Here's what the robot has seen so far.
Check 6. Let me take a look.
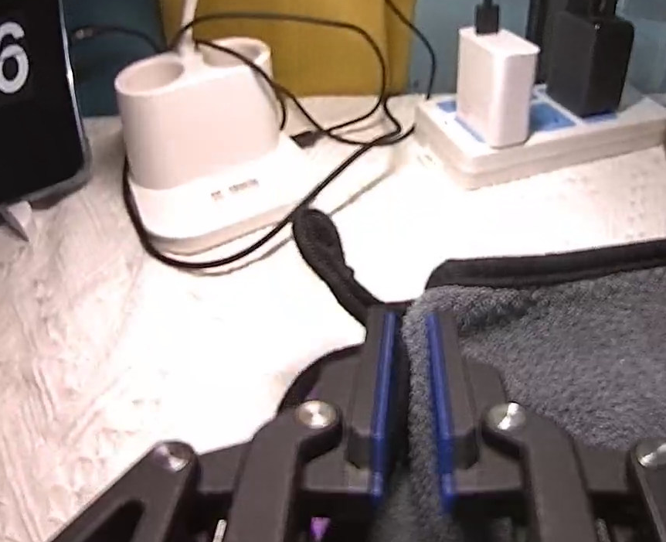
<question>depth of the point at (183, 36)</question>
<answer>228 mm</answer>
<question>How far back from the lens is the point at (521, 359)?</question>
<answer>125 mm</answer>
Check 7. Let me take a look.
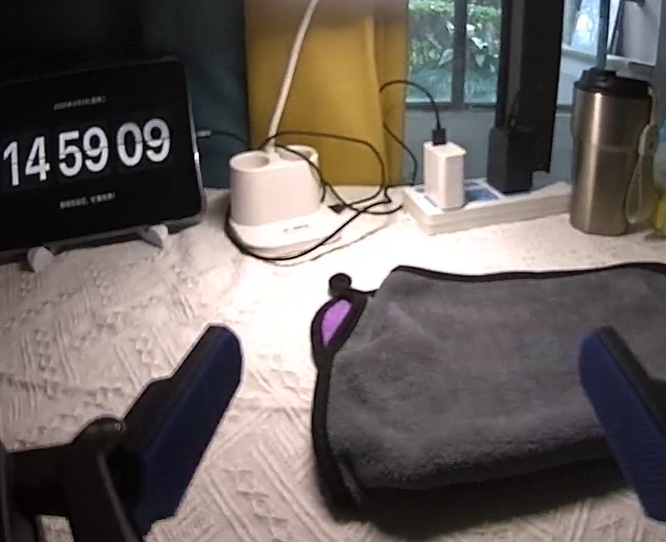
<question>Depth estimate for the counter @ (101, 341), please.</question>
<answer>320 mm</answer>
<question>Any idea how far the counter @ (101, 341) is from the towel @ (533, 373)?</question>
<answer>298 mm</answer>
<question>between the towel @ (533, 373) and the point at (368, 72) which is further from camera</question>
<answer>the point at (368, 72)</answer>
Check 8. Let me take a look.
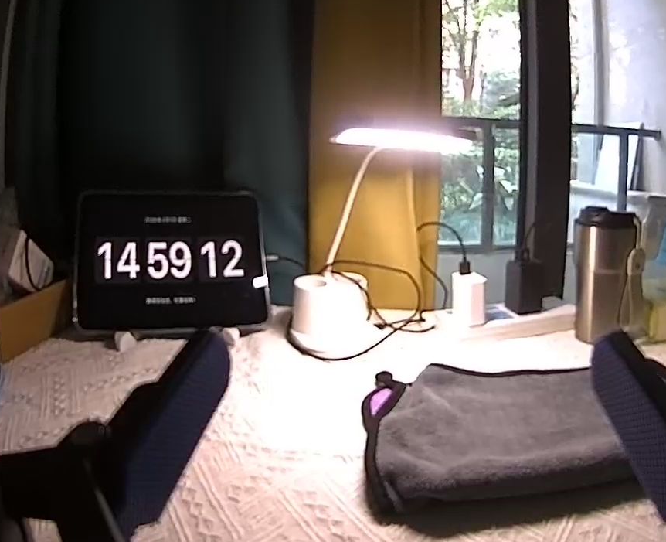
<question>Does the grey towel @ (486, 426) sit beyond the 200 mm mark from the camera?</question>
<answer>yes</answer>
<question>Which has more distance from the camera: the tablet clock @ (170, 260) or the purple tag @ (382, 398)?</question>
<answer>the tablet clock</answer>
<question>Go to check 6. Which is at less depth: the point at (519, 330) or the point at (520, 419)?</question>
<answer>the point at (520, 419)</answer>
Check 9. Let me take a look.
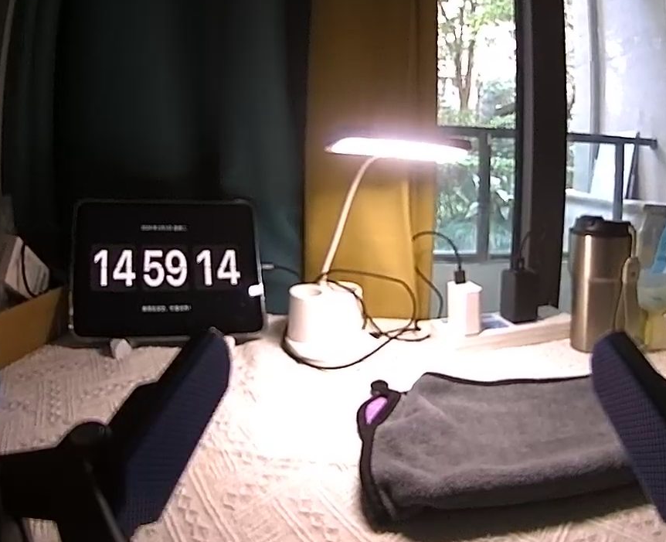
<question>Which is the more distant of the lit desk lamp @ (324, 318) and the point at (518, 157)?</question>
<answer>the point at (518, 157)</answer>
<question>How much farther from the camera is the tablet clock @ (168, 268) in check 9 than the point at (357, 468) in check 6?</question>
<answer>491 mm</answer>
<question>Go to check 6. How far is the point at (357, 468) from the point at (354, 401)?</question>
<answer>15 mm</answer>
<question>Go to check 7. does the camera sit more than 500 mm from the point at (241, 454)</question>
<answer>no</answer>
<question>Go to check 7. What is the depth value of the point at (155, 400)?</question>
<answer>90 mm</answer>
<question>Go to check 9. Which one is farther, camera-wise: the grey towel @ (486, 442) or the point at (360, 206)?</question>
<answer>the point at (360, 206)</answer>
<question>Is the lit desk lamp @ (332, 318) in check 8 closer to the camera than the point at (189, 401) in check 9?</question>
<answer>no</answer>
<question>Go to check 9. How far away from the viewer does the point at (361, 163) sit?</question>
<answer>566 mm</answer>
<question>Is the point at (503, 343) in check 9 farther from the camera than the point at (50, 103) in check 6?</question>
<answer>yes</answer>
